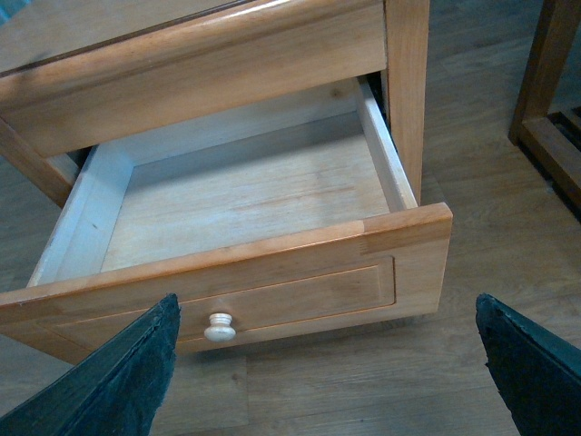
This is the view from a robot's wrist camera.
[request] How much is the width of the pale knob?
[reply] 2.0 cm.
[request] Could you estimate how far the pale knob is from the camera?
[reply] 28.2 cm.
